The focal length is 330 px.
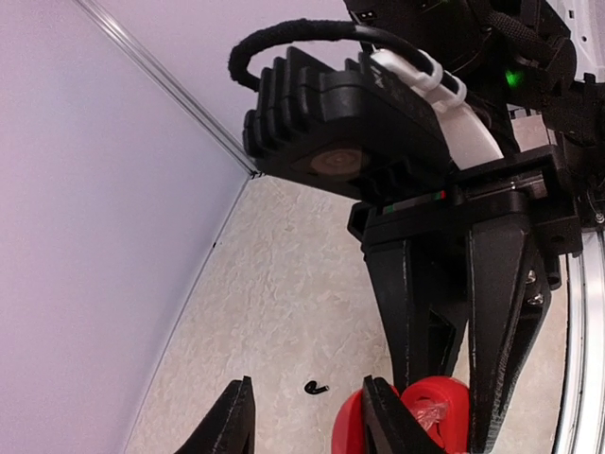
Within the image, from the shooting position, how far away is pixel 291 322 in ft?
1.630

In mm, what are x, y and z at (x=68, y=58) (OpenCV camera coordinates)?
(-524, -378, 549)

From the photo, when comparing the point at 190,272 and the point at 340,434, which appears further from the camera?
the point at 190,272

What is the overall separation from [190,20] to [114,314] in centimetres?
64.0

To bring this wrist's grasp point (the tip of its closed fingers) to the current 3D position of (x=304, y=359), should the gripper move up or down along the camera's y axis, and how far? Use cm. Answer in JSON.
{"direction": "down", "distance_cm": 13.2}

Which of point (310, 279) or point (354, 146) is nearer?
point (354, 146)

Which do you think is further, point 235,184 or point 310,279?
point 235,184

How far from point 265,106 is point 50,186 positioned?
0.677m

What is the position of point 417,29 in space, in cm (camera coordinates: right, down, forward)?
(5.2, -9.1, 12.9)

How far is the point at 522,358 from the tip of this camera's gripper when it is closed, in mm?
84

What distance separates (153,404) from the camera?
57.3 cm

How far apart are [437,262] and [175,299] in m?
0.712

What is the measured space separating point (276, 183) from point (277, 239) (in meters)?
0.181

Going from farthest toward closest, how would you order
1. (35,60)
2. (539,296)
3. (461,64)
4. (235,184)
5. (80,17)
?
1. (235,184)
2. (80,17)
3. (35,60)
4. (461,64)
5. (539,296)

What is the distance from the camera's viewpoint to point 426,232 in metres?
0.116

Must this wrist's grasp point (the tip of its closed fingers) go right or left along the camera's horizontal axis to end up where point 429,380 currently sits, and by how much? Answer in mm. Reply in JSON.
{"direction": "right", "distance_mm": 39}

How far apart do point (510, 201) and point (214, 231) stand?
79.3 cm

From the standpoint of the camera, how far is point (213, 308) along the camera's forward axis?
63.8cm

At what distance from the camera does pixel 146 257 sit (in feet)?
2.251

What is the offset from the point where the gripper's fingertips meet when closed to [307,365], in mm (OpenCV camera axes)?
(4, 137, 336)

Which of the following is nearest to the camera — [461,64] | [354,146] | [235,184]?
[354,146]

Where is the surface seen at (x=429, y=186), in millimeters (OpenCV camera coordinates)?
(35, -11, 87)

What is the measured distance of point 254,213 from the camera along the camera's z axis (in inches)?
29.80

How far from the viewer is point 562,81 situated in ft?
0.499

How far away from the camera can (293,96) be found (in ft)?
0.213

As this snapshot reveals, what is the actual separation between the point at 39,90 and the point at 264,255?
602 millimetres

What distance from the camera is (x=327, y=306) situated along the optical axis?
1.550 feet
